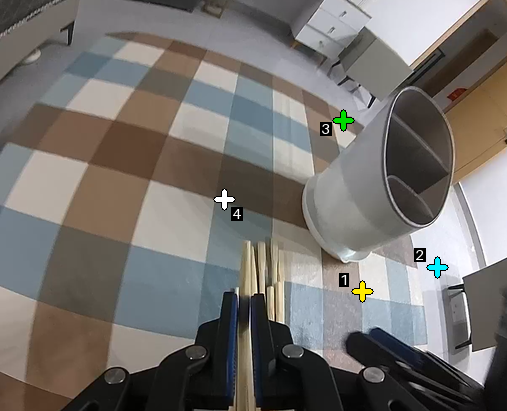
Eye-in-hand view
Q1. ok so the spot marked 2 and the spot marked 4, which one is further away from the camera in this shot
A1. the spot marked 2

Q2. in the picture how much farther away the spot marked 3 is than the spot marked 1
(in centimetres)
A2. 20.4 centimeters

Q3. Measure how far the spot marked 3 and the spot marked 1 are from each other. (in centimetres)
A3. 34.5 centimeters

